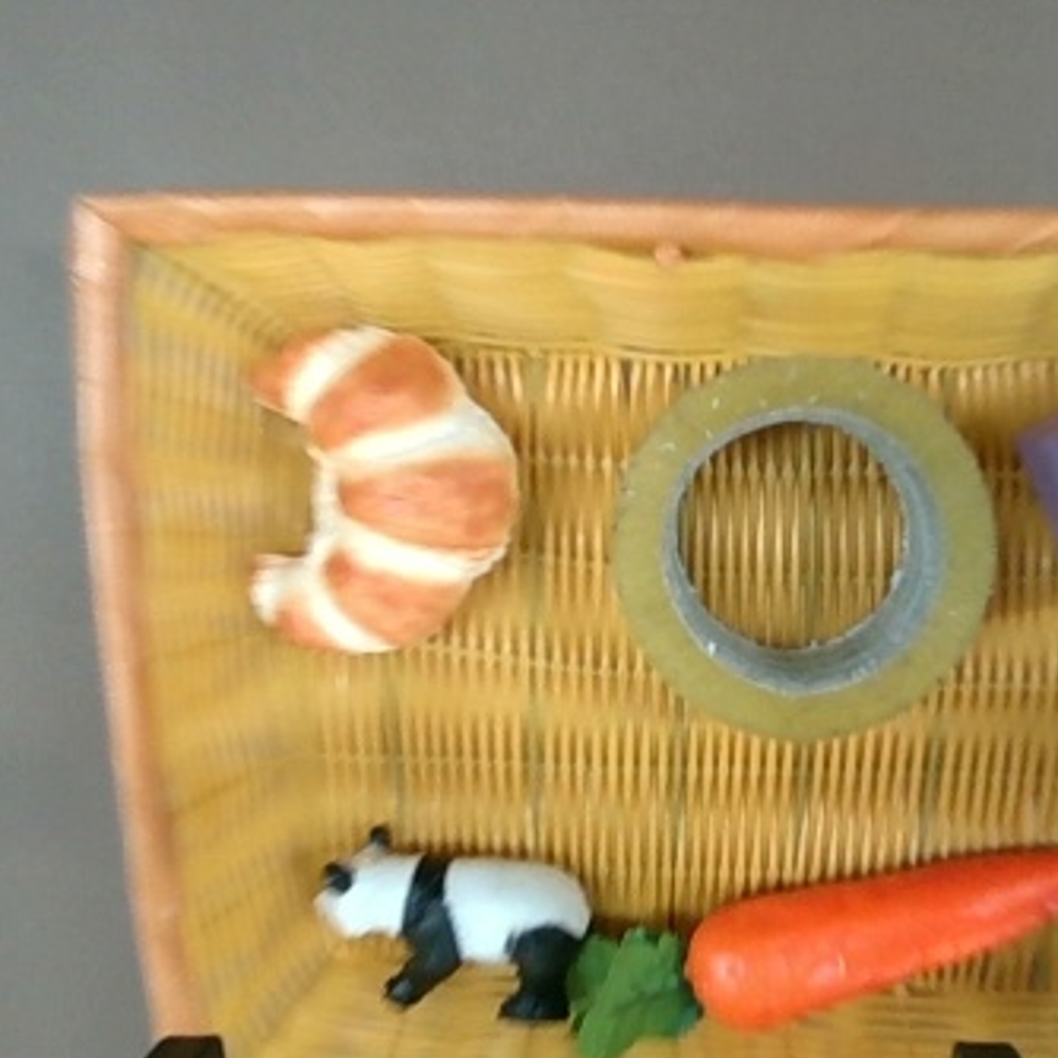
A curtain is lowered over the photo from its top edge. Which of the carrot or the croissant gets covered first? the croissant
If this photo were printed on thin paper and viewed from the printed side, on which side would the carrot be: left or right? right
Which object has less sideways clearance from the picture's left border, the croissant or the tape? the croissant
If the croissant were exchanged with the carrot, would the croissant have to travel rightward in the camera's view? yes
